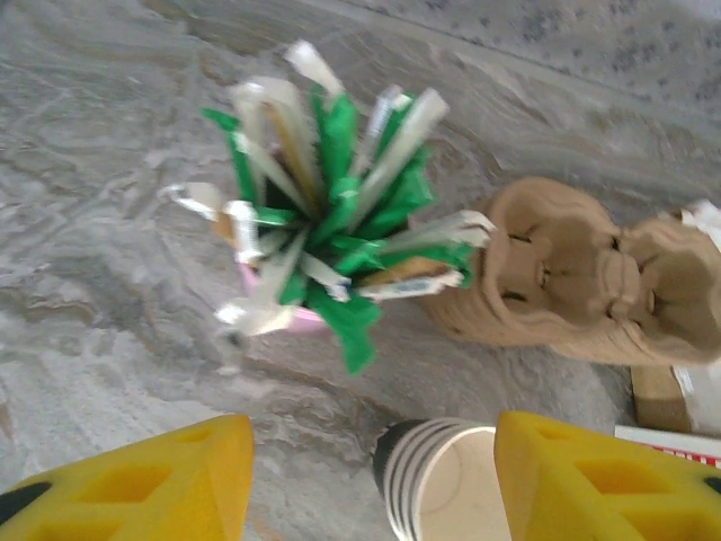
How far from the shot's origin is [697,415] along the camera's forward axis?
386 millimetres

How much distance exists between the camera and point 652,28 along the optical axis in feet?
1.506

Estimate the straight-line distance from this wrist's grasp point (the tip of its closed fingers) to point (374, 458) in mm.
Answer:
275

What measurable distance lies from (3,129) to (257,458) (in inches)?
13.88

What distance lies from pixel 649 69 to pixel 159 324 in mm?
592

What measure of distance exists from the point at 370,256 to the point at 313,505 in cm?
26.3

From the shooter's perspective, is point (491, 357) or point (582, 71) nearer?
point (491, 357)

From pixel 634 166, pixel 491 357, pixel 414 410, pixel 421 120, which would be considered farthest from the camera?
pixel 634 166

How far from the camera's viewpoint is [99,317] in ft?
1.177

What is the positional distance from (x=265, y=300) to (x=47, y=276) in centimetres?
27.4

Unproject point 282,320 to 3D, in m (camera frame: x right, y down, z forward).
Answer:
(-0.037, 0.022, 0.198)

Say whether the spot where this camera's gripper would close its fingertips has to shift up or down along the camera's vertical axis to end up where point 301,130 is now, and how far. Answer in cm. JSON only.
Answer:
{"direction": "up", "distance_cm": 10.9}

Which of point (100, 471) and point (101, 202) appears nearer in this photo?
point (100, 471)

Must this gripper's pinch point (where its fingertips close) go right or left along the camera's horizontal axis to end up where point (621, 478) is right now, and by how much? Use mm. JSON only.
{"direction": "right", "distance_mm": 39}

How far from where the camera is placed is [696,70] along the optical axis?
0.499m

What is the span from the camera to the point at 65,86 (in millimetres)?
393

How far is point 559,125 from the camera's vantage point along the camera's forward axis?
1.631 feet

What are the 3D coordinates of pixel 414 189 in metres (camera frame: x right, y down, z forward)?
(0.023, -0.040, 0.217)

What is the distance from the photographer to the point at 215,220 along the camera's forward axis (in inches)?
7.41

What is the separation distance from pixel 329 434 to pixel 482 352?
161 millimetres

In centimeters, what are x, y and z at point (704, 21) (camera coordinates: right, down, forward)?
(34.2, -25.1, 44.2)

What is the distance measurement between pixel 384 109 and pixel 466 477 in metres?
0.269

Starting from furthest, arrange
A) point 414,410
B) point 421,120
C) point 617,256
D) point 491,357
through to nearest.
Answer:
1. point 491,357
2. point 414,410
3. point 617,256
4. point 421,120

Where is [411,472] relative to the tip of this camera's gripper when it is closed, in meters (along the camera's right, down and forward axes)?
(0.024, 0.079, 0.155)

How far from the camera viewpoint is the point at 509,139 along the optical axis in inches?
18.87

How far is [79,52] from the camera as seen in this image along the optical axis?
40.2 centimetres

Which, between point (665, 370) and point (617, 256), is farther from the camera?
point (665, 370)
